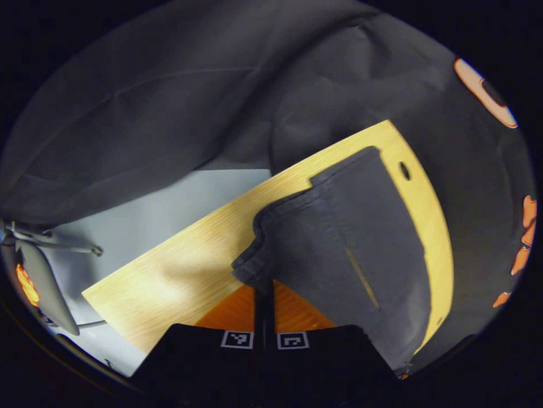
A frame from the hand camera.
**Could you estimate how far the spot at 189,319 is from the camera?
A. 11.3 inches B. 24.5 inches C. 5.2 inches**
C. 5.2 inches

**Depth reading at the spot at 313,334?
A. 4.4 inches B. 2.4 inches**
B. 2.4 inches

**Is the separation between the spot at 212,124 and the camera under 30 inches?
A. No B. Yes**
B. Yes

**Checking: how far is the spot at 269,253 from my camera right now?
A. 3.2 inches B. 1.4 inches C. 6.9 inches**
C. 6.9 inches

**Depth reading at the spot at 254,210?
A. 12.5 inches B. 7.3 inches**
B. 7.3 inches

**What is the distance between the camera and the spot at 147,169?
A. 35.0 inches B. 24.2 inches C. 50.5 inches D. 72.8 inches**
B. 24.2 inches

**Checking: how far is the spot at 269,253 from the spot at 147,169?
A. 110.2 inches B. 55.5 inches C. 28.0 inches D. 14.1 inches**
C. 28.0 inches

**How far is the spot at 242,170 from me, looking through this camera?
A. 42.6 inches B. 22.2 inches**
A. 42.6 inches

